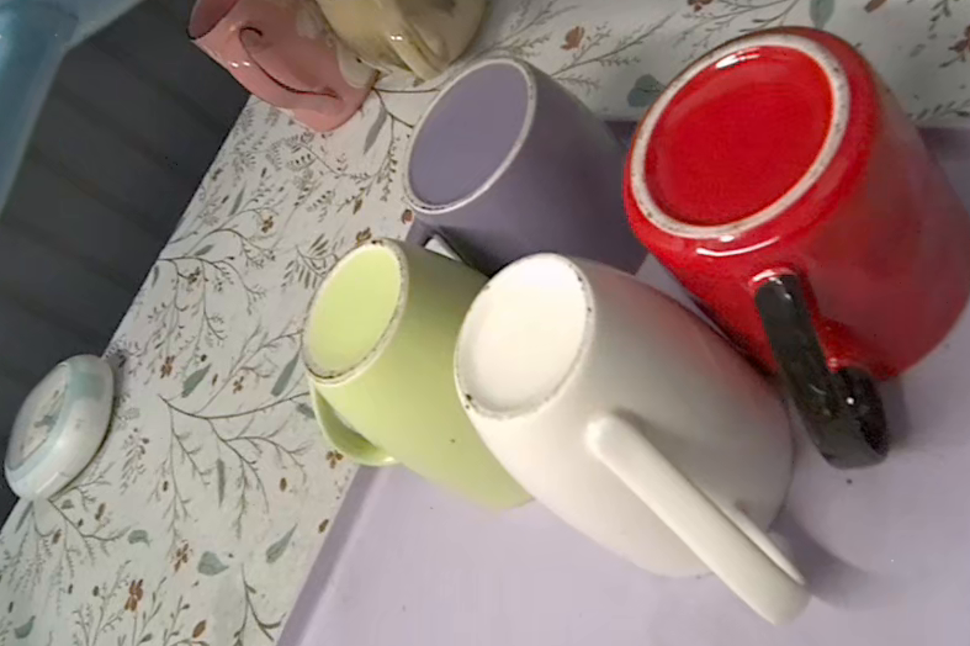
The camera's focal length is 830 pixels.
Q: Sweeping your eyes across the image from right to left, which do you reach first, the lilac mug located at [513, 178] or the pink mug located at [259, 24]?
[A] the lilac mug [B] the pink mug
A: [A] the lilac mug
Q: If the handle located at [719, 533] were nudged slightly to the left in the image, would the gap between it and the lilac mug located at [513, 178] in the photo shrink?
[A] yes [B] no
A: [A] yes
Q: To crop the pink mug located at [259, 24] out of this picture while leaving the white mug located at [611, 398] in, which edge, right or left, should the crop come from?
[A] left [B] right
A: [A] left
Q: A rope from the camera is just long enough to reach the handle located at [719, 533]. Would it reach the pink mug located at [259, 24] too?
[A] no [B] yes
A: [A] no
